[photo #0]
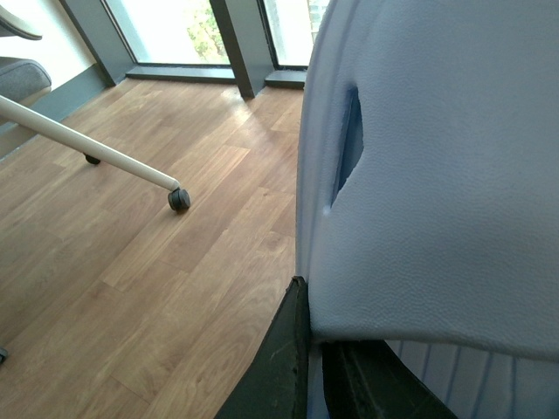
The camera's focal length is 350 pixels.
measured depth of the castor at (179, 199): 0.942 m
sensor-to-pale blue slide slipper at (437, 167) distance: 0.063 m
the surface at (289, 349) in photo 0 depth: 0.067 m
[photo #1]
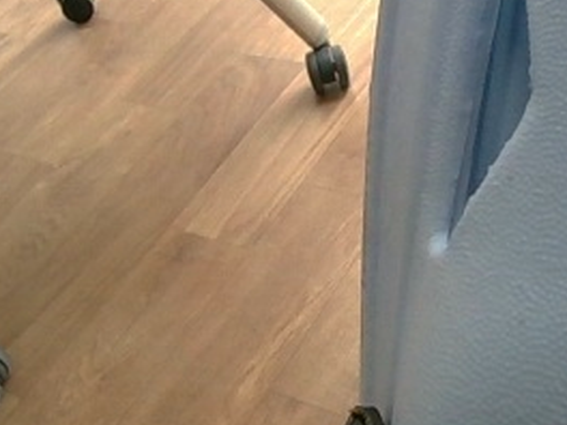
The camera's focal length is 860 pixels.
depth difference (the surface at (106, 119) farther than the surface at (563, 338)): 1.070 m
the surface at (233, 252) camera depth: 0.886 m
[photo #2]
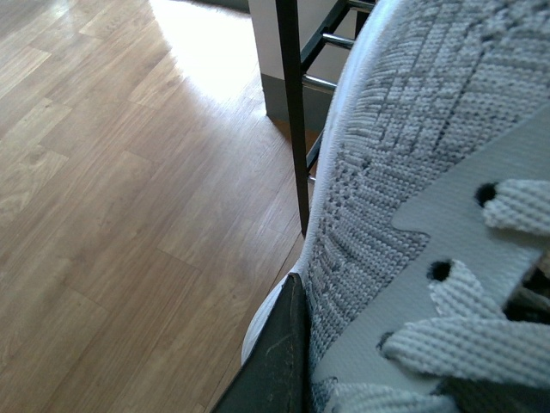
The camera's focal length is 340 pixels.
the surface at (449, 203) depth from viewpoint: 0.063 m
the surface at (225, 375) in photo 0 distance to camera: 0.609 m
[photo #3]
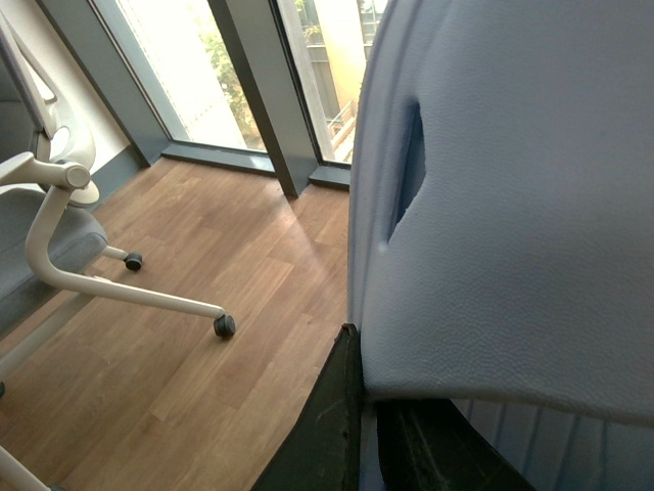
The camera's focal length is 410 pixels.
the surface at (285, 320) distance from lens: 0.949 m
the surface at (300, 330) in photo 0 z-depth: 0.071 m
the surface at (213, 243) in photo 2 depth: 0.687 m
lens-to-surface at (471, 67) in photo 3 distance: 0.069 m
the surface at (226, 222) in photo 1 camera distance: 0.925 m
